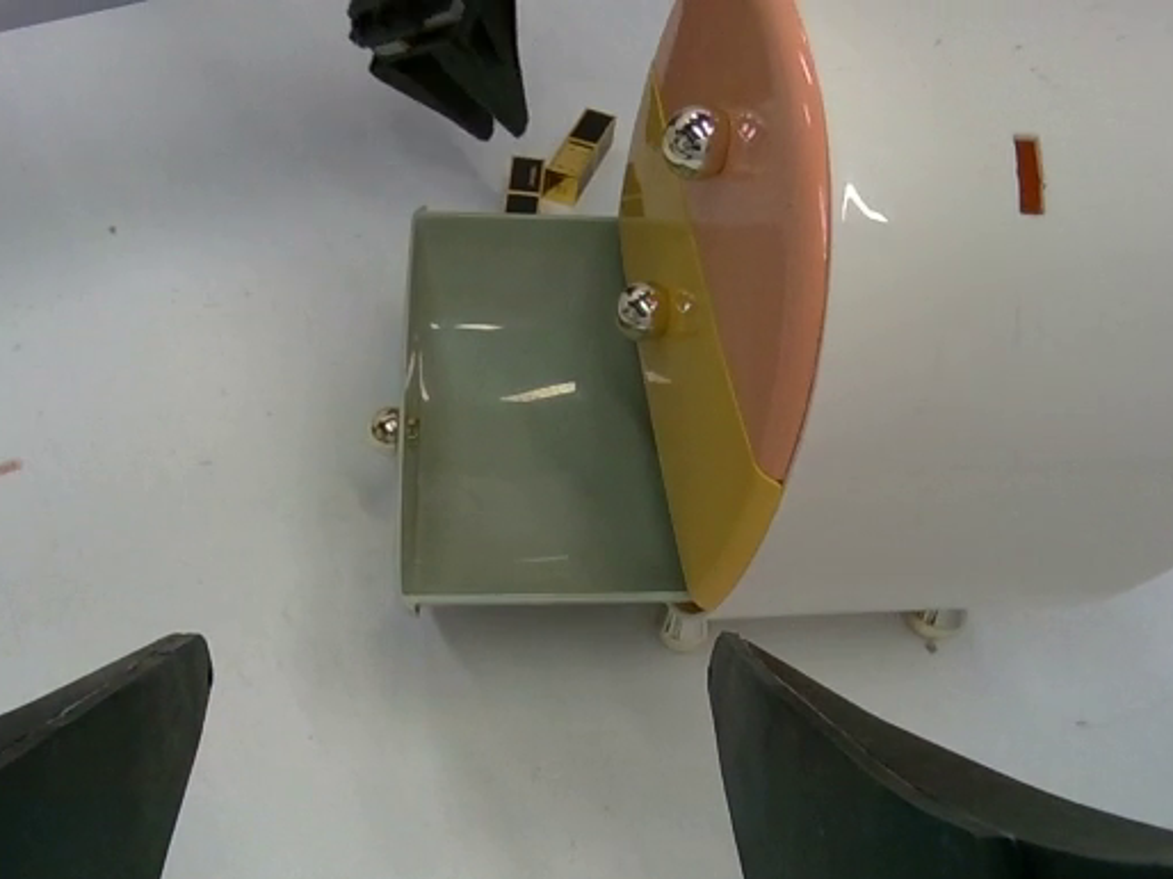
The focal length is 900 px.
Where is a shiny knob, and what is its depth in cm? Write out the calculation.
Pixel: (694, 135)
Opposite edges: (693, 108), (693, 176)
Span in pixels = 176 - 108 = 68 px
Actual span ≈ 2.0 cm
Depth = focal length * actual span / span in pixels = 900 * 2.0 / 68 = 26.5 cm
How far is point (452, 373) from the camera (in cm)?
46.1
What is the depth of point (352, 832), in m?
0.374
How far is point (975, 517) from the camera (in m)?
0.283
